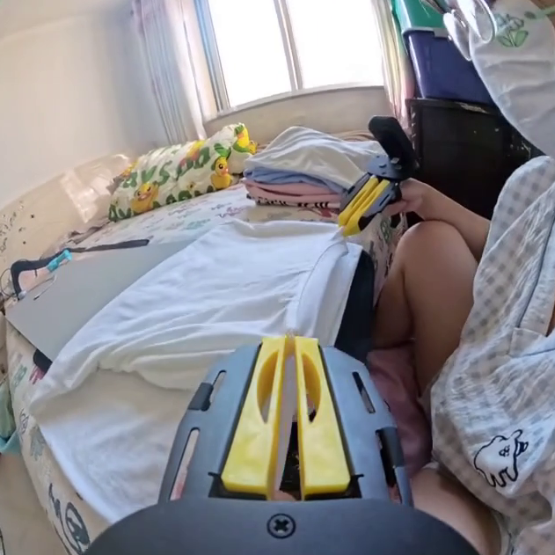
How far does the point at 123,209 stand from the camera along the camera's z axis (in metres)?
1.84

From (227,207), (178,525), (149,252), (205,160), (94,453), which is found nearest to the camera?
(178,525)

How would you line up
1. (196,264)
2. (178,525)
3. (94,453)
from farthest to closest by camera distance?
(196,264)
(94,453)
(178,525)

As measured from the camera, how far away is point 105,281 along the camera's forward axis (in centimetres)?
73.4

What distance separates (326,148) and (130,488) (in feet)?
3.43

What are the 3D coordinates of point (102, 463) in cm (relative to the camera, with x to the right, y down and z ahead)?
(-22.6, 21.6, 20.0)

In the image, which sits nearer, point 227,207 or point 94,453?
point 94,453

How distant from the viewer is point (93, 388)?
1.056ft

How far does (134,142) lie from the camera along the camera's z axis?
2.65 m

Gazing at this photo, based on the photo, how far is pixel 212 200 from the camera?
1438mm

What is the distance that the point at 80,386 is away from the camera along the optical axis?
33.2 cm

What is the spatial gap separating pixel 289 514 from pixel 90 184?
3.21 meters

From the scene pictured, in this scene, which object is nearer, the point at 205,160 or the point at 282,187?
the point at 282,187

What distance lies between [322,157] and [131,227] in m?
1.31

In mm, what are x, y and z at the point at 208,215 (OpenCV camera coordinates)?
(-321, -298, 1128)

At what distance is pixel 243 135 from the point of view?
185.2cm

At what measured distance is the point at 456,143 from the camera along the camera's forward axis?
0.92 metres

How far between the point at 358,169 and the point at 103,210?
2.71 metres

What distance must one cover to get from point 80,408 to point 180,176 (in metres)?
1.81

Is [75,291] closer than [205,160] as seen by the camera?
Yes

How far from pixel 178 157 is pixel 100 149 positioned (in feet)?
4.75

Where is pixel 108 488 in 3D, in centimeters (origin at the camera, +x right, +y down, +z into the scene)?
(-20.3, 22.7, 17.2)

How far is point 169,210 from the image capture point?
5.093 feet
